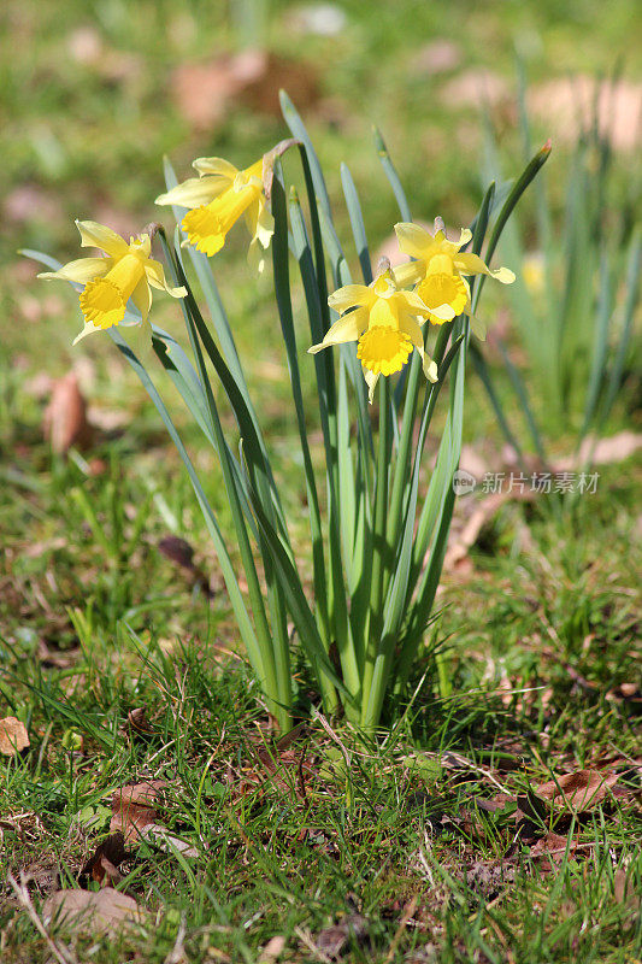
Depth-wise, of the spot at pixel 634,805 and the yellow daffodil flower at 113,277, the nearer is the yellow daffodil flower at 113,277.
Relative to the camera, the clump of daffodils at 359,458 sits at a depth of 55.9 cm.
The camera is separated from the green stem at 378,545 by 55.4 cm.
Looking through the camera, the spot at pixel 133,824 is about 53.2 cm away.
The straight-line distance between the clump of daffodils at 359,458 and the spot at pixel 606,797 is 18.9 cm.
